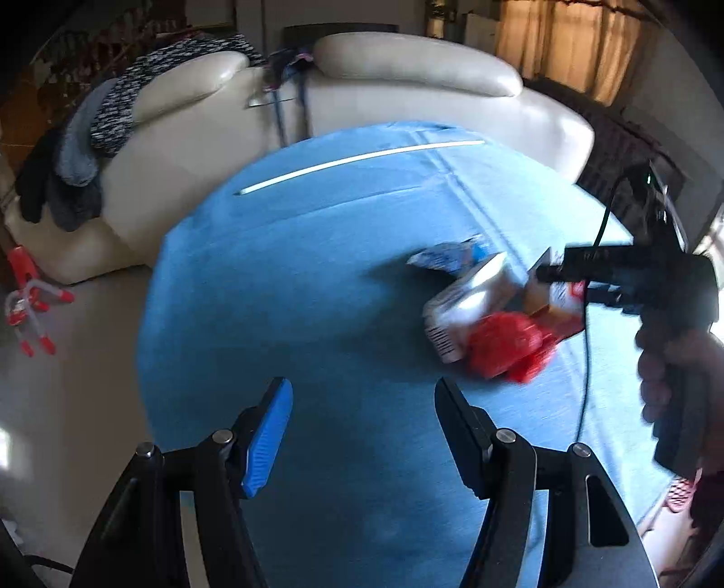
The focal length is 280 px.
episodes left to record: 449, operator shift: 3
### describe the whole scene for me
A table or similar surface covered in blue cloth has a thin white rod near the far edge and a small pile of packets and a red item on the right. Black gripper jaws show at the bottom, and a hand on the right holds another black device with a cable. Behind it is a cream leather sofa with dark clothes draped over its left side, and a curtained window at the back right.

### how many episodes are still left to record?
There are 449 episodes left to record.

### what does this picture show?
It shows a gripper's view of a blue-covered surface with a few items piled on it, a hand-held black device at the right and a cream sofa behind.

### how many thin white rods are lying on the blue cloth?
There is one thin white rod on the cloth.

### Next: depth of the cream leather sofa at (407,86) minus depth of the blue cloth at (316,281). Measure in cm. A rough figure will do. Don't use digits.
twenty-two centimetres

